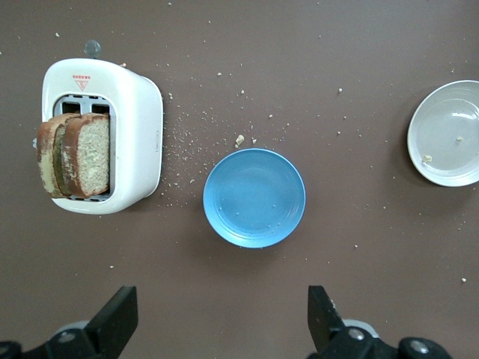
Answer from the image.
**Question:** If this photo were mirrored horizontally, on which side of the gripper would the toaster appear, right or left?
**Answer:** right

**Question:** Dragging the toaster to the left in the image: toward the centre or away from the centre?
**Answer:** away from the centre

